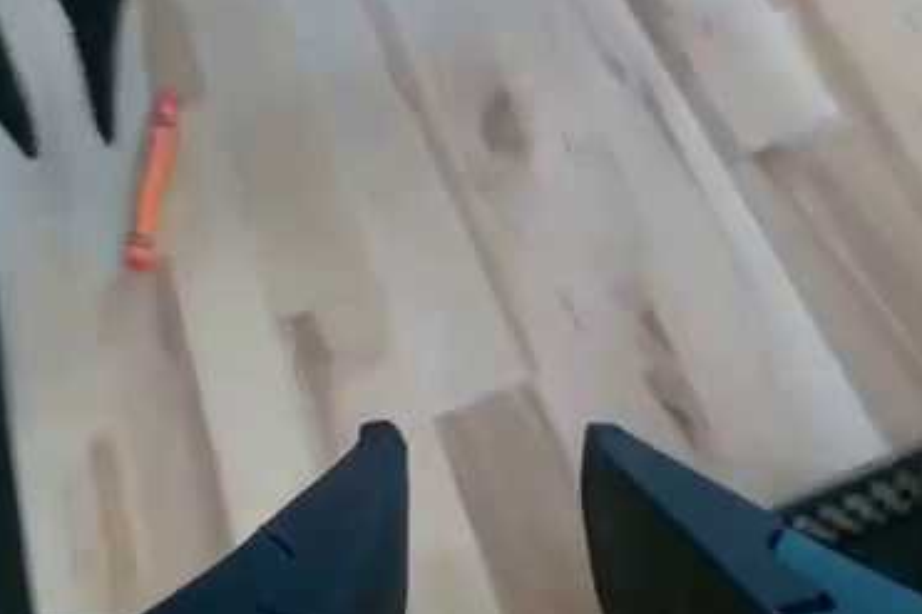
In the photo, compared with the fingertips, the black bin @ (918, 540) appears lower.
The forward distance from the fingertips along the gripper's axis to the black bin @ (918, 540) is 102 mm.
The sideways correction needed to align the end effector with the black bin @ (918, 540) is 132 mm right.
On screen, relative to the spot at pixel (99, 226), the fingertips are lower.
